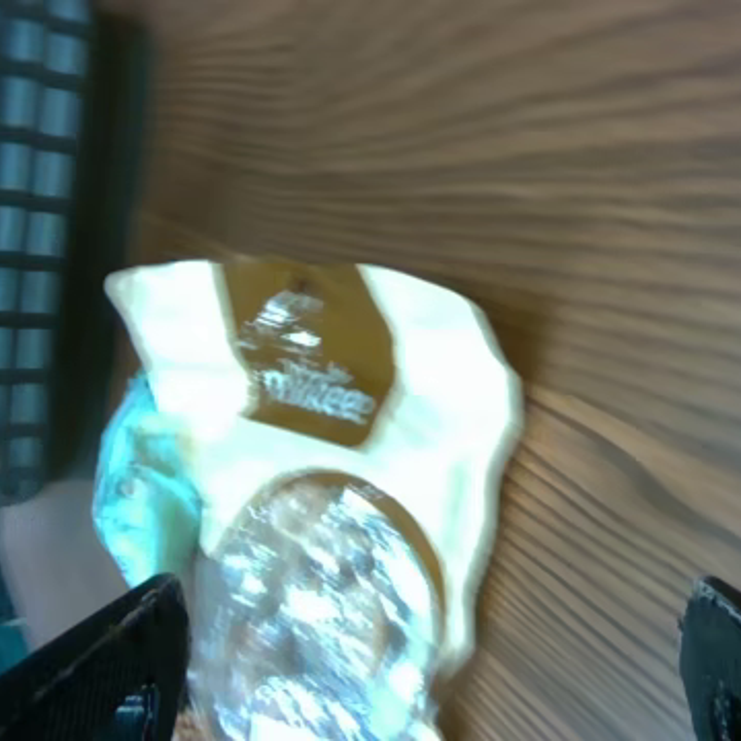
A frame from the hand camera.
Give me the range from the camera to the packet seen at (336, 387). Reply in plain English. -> Close to 8.2 in.
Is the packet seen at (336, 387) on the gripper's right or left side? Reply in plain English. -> left
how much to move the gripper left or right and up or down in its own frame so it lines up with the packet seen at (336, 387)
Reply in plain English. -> Shift 1.2 in left and 0.8 in down.
